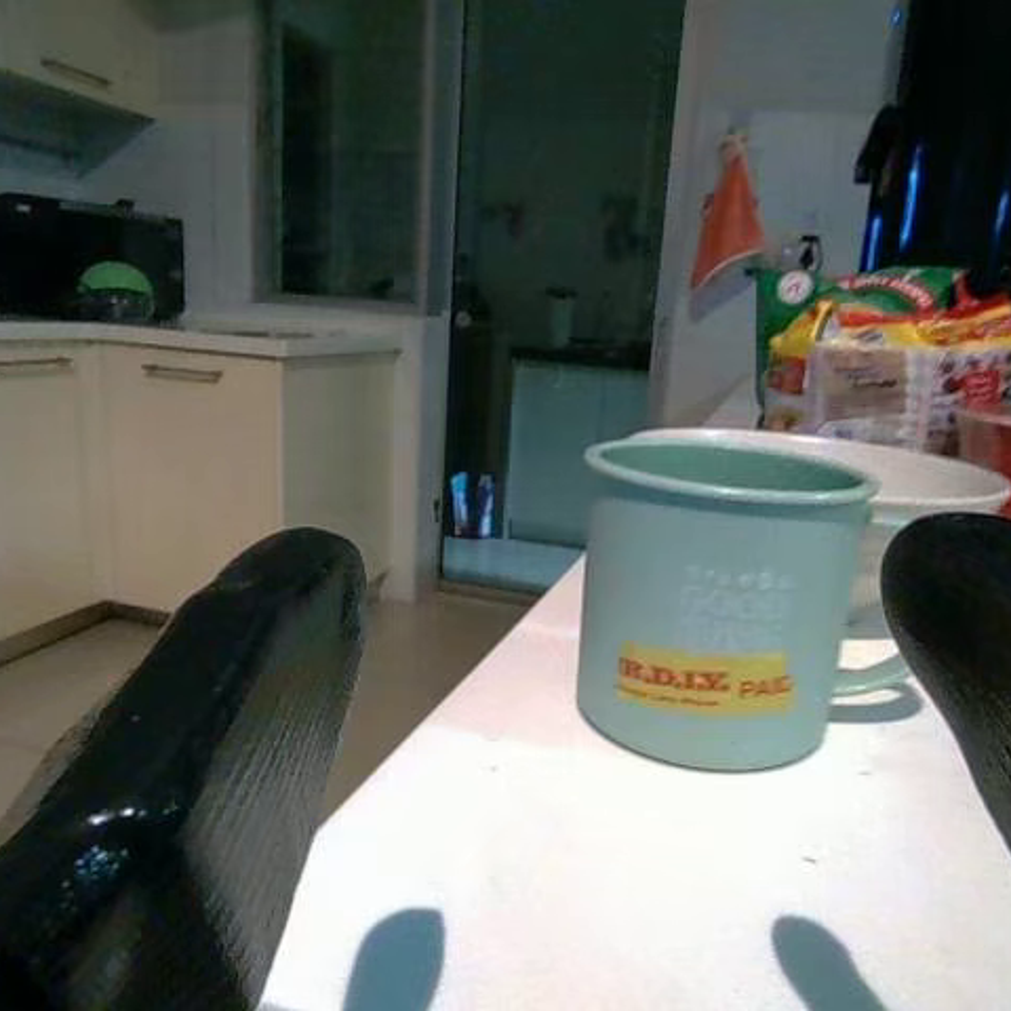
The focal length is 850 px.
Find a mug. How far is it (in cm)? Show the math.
Position in the image: (723, 607)
Edge pixels: (582, 586), (846, 619)
Size in pixels = sqrt((846 - 582)**2 + (619 - 586)**2) = 266 px
Actual size ~ 7.7 cm
Distance = focal length * actual size / size in pixels = 850 * 7.7 / 266 = 24.6 cm
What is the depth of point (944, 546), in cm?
9.0
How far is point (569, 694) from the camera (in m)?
0.28
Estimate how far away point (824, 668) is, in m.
0.24
